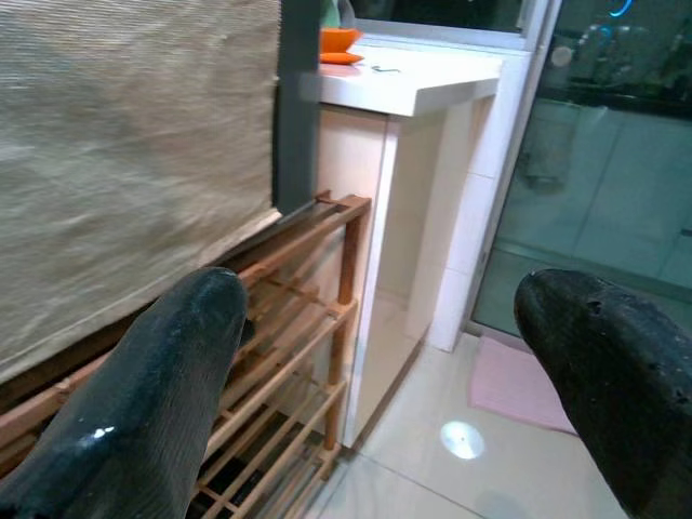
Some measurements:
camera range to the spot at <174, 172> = 31.2 cm
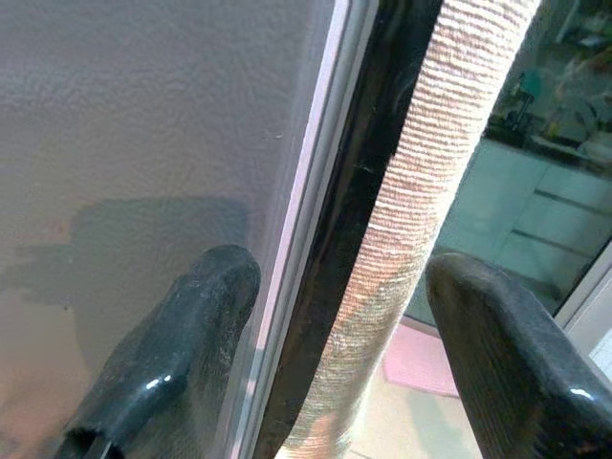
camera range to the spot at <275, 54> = 8.8 cm
